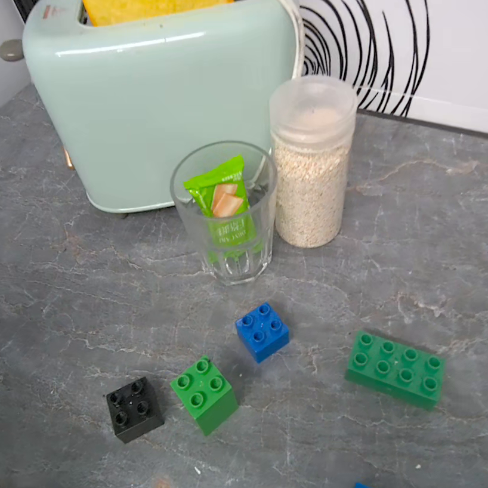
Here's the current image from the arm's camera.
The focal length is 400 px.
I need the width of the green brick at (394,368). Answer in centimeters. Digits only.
3.5
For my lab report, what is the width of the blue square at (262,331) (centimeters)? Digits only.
3.4
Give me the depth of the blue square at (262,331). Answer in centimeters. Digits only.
30.9
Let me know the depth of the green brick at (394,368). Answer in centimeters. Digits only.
28.8
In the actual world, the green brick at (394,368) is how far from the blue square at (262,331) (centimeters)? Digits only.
9.9
